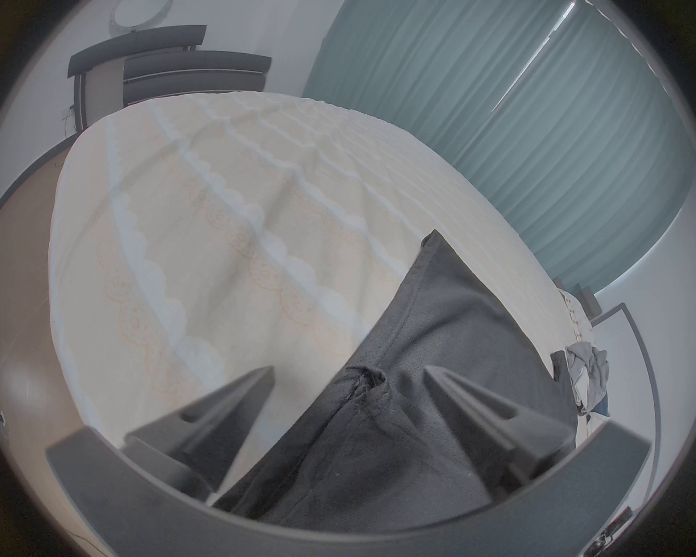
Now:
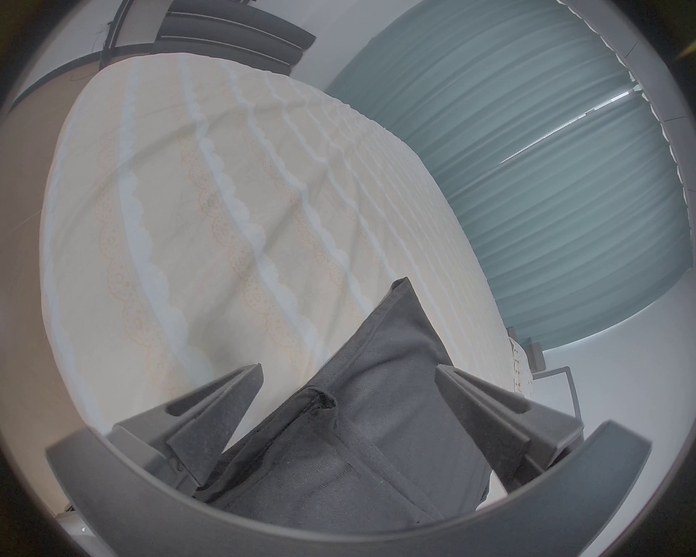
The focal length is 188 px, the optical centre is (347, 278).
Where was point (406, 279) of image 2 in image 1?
[434, 232]
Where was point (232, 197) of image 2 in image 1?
[223, 188]
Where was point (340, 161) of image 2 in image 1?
[329, 144]
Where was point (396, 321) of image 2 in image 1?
[437, 278]
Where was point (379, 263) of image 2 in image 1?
[400, 224]
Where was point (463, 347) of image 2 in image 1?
[518, 302]
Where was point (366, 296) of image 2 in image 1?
[395, 257]
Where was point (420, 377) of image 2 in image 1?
[483, 338]
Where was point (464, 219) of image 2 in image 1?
[475, 180]
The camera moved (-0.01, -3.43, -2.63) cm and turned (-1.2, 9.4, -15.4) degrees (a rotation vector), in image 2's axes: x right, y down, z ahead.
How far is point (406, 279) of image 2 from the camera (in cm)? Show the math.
Same point in image 1: (434, 232)
Lens distortion: small
With the camera's turn undone = (434, 232) rotated by (1.2, -9.4, 15.4) degrees = (408, 250)
Disparity in y = 250 - 279 = -29 px
Pixels from centre = 250 - 278 = -28 px
Depth = (focal length × move down - pixels from centre × move ahead) / disparity = (188 × (-3.43) - (-28) × (-2.63)) / (-29) = (-644.84 - 73.64) / (-29) = -718.48 / (-29) = 24.8 cm
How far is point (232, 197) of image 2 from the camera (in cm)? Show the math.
Same point in image 1: (223, 188)
Lens distortion: too large to triangulate
Depth by eye ≈ 13.5 cm
